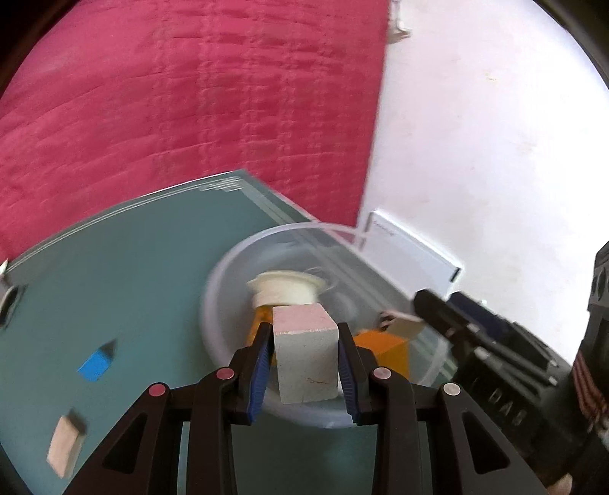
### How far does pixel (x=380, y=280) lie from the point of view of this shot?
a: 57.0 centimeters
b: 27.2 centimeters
b: 27.2 centimeters

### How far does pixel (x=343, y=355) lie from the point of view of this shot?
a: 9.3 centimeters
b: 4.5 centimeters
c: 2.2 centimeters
a: 9.3 centimeters

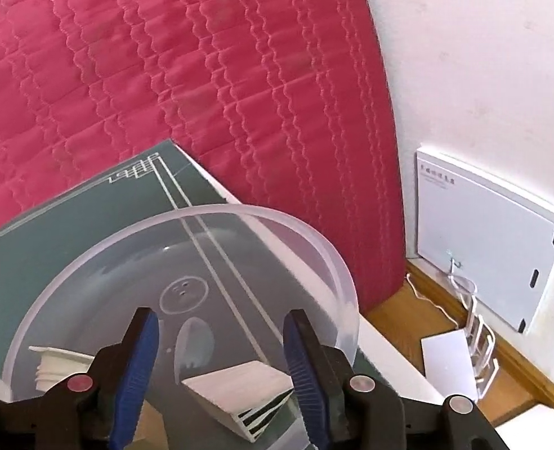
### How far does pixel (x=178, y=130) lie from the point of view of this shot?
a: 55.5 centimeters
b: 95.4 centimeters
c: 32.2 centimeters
a: 55.5 centimeters

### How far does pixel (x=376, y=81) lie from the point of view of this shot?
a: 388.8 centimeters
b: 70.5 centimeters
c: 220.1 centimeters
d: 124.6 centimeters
b: 70.5 centimeters

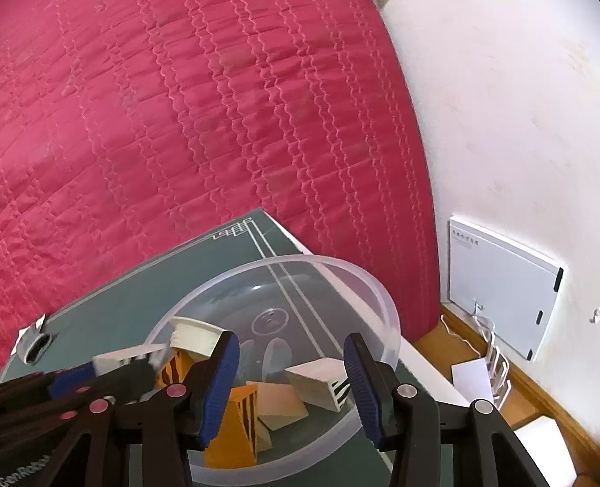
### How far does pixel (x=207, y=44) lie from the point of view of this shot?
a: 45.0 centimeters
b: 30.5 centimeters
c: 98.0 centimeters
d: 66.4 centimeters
a: 45.0 centimeters

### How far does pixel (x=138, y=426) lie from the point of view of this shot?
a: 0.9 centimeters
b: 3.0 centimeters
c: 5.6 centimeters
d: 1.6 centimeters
c: 5.6 centimeters

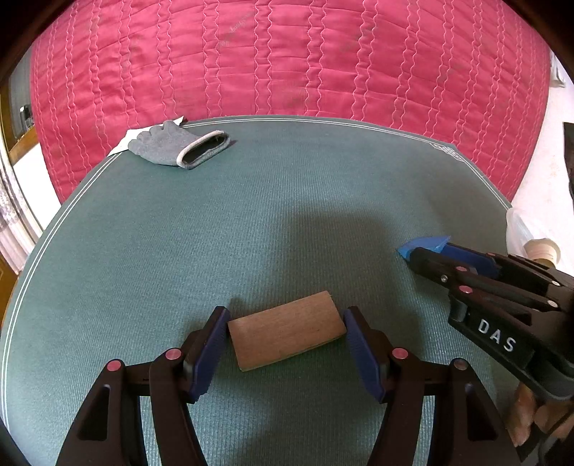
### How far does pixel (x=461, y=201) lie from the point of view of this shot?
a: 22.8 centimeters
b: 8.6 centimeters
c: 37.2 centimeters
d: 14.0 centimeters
a: 22.8 centimeters

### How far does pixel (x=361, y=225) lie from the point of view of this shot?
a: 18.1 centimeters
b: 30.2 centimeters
a: 18.1 centimeters

